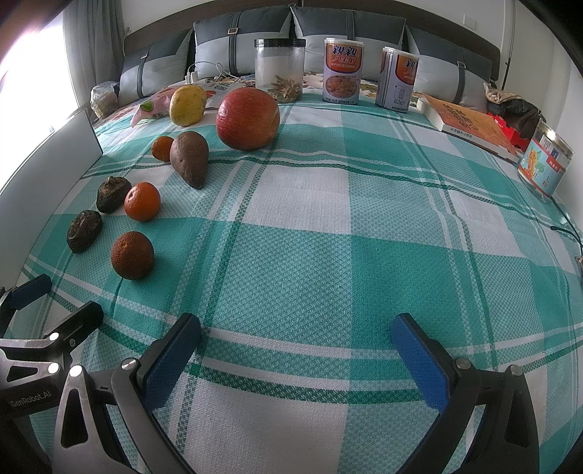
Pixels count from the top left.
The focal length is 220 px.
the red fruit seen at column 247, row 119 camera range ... 17.0 cm.
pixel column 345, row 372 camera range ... 9.3 cm.
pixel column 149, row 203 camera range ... 14.4 cm.
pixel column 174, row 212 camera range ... 15.7 cm.
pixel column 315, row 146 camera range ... 21.1 cm.
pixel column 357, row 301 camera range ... 11.5 cm.
